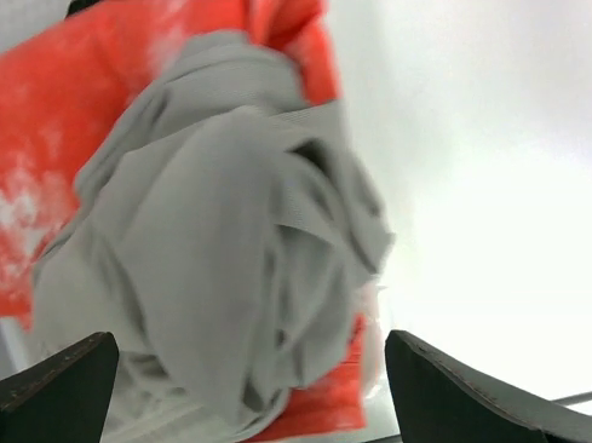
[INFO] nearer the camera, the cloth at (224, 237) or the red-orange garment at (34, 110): cloth
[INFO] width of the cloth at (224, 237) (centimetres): 20
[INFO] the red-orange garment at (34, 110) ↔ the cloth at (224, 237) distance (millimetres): 181
